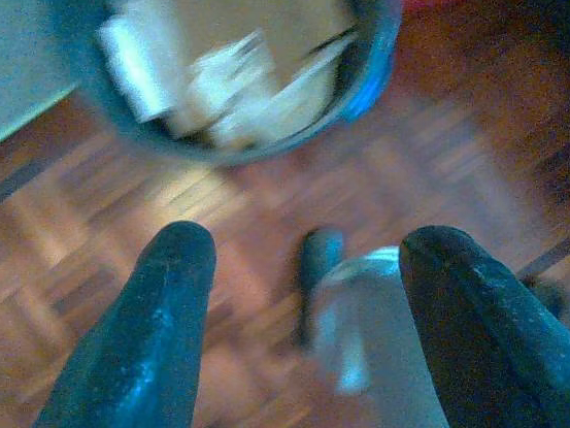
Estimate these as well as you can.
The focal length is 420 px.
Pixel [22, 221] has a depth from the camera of 0.659 meters.
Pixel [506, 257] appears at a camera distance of 0.642 meters.
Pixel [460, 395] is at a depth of 0.073 meters.
